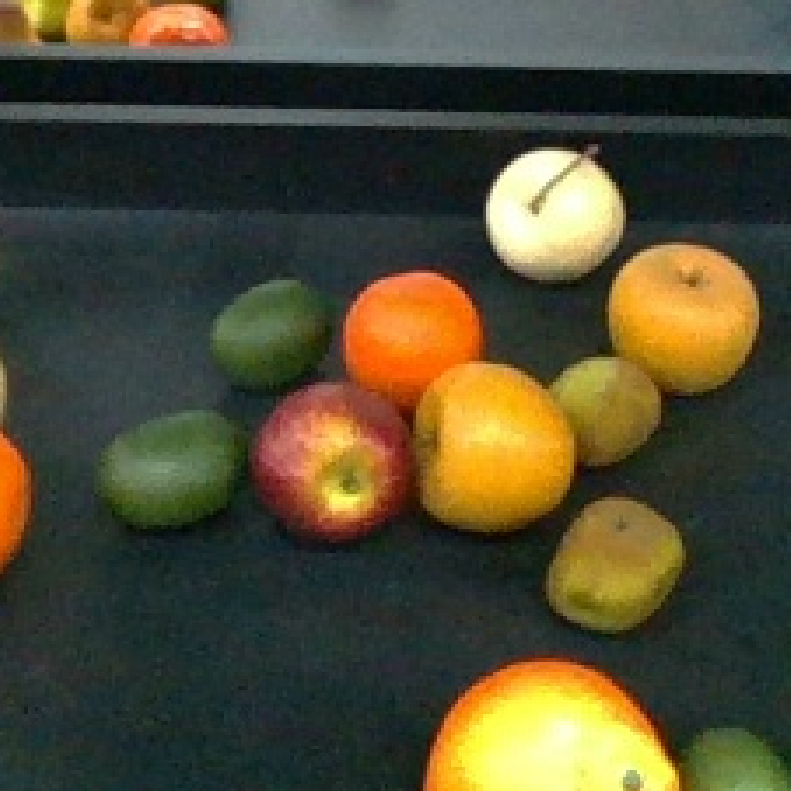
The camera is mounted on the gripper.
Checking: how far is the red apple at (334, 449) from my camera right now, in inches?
Around 27.5 in.
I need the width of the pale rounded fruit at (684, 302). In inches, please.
Around 3.4 in.
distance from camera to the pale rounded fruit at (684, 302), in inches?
Around 31.7 in.
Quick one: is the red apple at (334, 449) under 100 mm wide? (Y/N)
Y.
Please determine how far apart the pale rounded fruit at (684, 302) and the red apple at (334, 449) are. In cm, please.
Around 24.0 cm.
